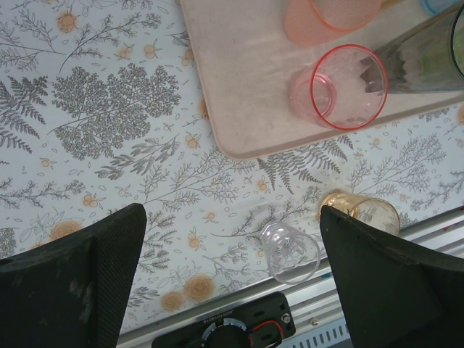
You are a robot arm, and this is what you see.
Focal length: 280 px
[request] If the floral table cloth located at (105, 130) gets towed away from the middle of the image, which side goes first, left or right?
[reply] Left
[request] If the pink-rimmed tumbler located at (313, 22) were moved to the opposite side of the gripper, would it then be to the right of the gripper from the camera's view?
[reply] No
